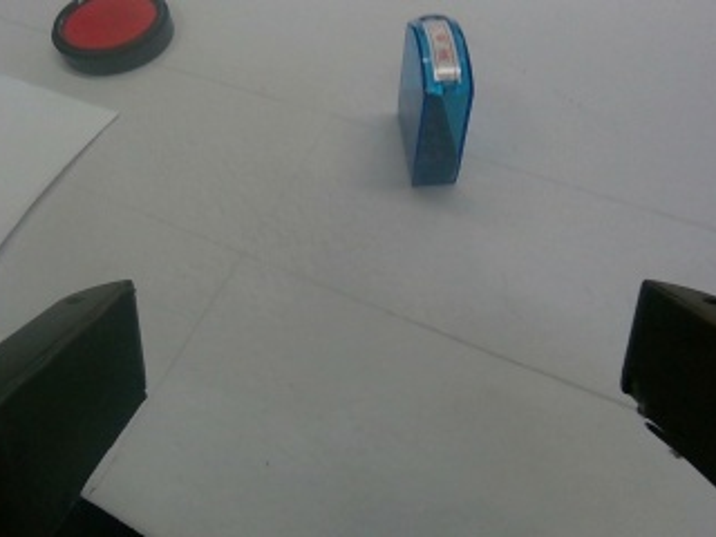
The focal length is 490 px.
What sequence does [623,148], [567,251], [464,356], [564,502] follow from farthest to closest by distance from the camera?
[623,148] → [567,251] → [464,356] → [564,502]

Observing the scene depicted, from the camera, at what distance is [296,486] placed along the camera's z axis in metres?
0.167

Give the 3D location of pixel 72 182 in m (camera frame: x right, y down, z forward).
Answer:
(-0.143, -0.043, 0.236)

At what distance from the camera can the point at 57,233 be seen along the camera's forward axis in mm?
221

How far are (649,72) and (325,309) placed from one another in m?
0.218

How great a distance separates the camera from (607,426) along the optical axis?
17.5cm

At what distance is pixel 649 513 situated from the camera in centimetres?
16.1

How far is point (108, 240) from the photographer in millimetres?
218

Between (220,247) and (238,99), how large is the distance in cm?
9.4

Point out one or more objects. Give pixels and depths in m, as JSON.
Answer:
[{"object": "stamp", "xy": [435, 99], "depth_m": 0.187}]

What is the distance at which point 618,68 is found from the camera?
26.7 centimetres

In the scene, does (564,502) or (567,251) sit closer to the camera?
(564,502)

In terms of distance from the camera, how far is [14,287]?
20.7 centimetres

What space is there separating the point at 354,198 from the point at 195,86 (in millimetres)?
120

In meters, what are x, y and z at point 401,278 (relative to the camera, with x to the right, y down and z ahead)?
(0.018, 0.004, 0.205)

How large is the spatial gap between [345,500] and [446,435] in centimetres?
4.2

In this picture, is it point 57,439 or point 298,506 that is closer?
point 57,439

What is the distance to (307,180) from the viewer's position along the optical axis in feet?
0.763
